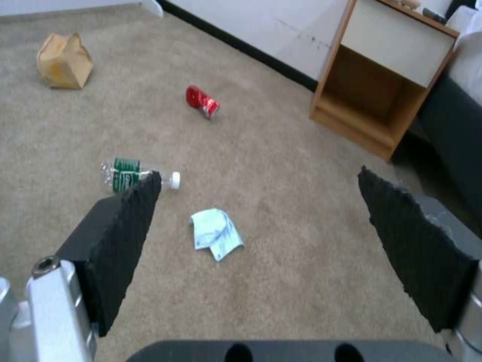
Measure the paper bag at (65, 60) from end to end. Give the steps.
Actual span ≈ 16.1 cm
Edge pixels: (37, 60), (91, 60)
Span in the image = 91 − 37 = 54 px
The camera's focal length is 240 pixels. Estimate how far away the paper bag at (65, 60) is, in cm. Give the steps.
Depth = focal length × actual span / span in the image = 240 × 16.1 / 54 = 71.6 cm
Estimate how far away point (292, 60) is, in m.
1.378
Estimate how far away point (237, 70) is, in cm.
125.3
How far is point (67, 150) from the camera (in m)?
0.597
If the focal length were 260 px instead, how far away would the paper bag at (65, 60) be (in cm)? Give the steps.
Depth = focal length × actual span / span in the image = 260 × 16.1 / 54 = 77.5 cm
